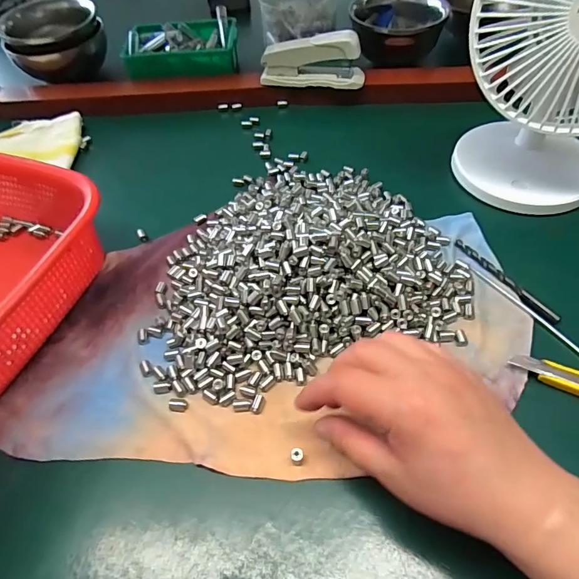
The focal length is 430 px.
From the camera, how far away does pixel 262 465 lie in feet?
0.904

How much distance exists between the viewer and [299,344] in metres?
0.316

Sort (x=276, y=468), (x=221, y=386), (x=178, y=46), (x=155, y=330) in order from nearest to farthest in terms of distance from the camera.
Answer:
1. (x=276, y=468)
2. (x=221, y=386)
3. (x=155, y=330)
4. (x=178, y=46)

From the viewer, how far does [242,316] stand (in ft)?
1.061

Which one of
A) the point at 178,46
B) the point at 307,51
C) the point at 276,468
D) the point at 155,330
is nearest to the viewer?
the point at 276,468

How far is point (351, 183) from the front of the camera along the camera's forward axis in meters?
0.433

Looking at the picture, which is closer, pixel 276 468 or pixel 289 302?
pixel 276 468

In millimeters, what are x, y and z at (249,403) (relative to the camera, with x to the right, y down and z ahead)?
(-28, 80, 299)

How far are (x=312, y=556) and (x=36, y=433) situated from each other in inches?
8.09

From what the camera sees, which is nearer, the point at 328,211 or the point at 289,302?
the point at 289,302

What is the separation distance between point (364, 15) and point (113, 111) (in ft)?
1.185

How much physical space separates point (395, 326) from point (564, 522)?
0.158 metres

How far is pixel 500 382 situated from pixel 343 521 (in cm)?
14.6

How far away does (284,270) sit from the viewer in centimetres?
33.5

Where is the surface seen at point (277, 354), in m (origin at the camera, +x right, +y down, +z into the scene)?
(-0.009, 0.049, 0.317)

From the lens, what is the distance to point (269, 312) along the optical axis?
1.068 ft

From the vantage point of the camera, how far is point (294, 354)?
1.033ft

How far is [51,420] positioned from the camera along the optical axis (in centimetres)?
30.4

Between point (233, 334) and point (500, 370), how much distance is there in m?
0.197

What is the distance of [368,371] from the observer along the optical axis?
22.7cm

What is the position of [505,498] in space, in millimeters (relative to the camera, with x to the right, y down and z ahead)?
(97, 94, 192)

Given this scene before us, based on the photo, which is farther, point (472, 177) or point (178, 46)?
point (178, 46)

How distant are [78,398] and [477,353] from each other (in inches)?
11.70
